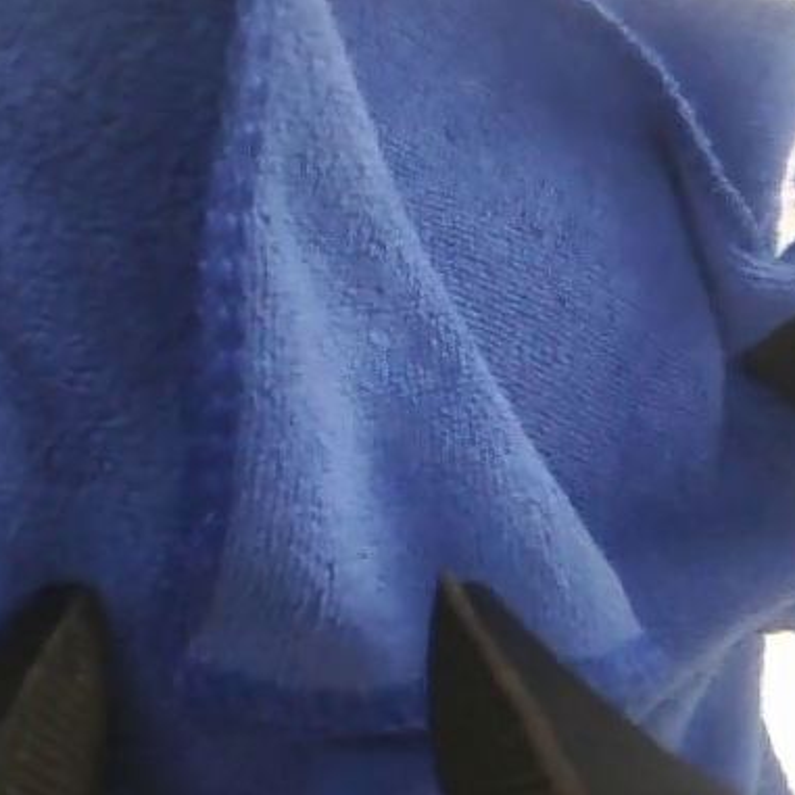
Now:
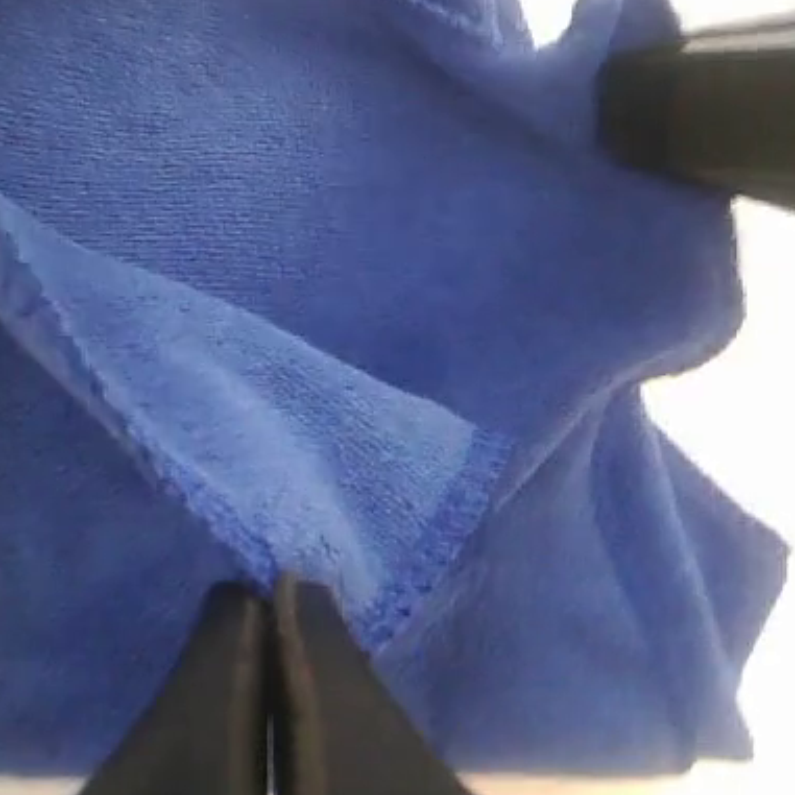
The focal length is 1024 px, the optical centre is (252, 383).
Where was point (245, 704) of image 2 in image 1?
on the gripper
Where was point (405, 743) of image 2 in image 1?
on the gripper
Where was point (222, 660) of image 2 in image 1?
on the gripper
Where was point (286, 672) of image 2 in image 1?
on the gripper
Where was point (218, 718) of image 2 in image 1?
on the gripper
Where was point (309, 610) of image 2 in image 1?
on the gripper
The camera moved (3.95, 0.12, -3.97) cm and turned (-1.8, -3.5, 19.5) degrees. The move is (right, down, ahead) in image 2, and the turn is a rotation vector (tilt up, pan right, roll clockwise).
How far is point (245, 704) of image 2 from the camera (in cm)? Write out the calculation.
In image 1: it moves with the camera, so can't triangulate
Estimated depth ≈ 8.9 cm
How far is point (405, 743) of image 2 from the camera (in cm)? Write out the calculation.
In image 1: it moves with the camera, so can't triangulate
Estimated depth ≈ 8.2 cm
